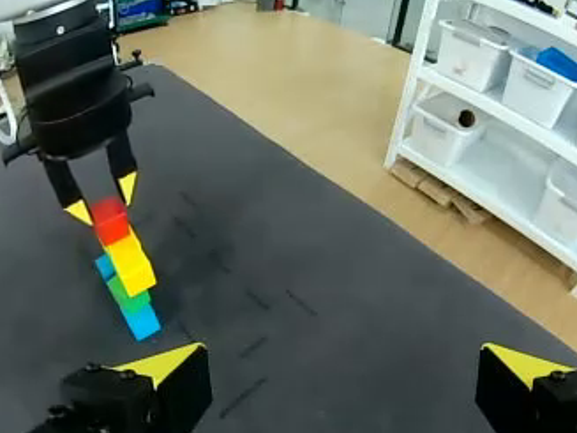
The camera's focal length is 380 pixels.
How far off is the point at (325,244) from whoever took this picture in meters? 0.467m
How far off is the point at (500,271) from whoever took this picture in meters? 1.344m
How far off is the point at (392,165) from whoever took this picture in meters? 1.787m
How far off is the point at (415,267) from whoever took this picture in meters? 0.442m
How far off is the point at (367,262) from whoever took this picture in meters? 0.448m
